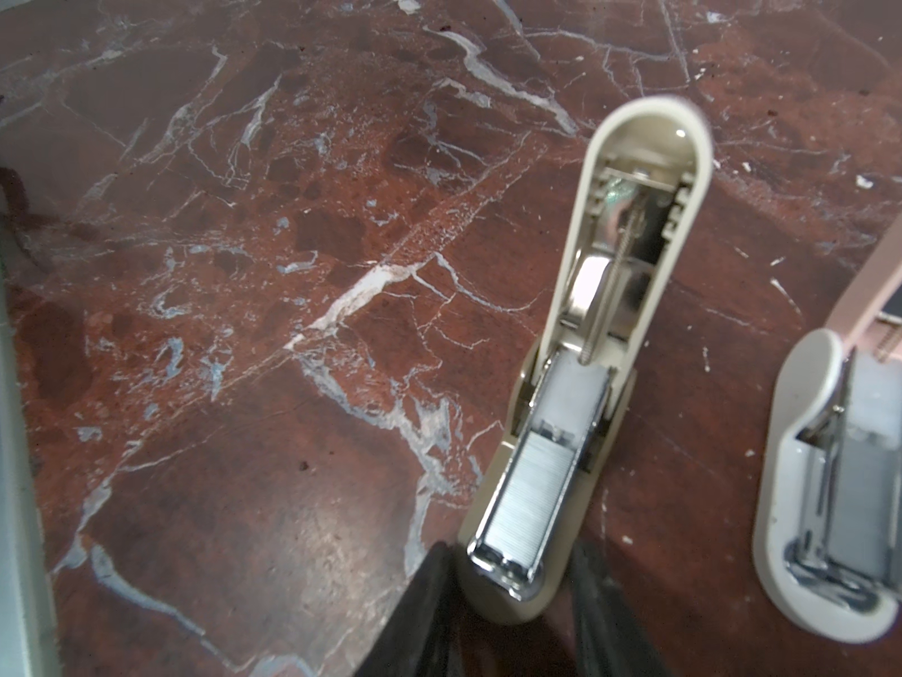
[request] Distance of the pink stapler at 869,412 from the gripper fingertips?
a) 9.4 cm
b) 17.8 cm
[reply] a
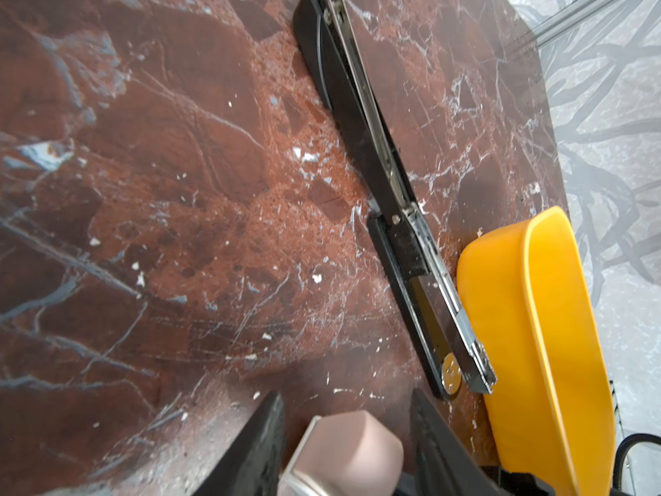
[request] Distance of the yellow bin at 523,292 from the gripper fingertips?
a) 9.1 cm
b) 17.1 cm
[reply] b
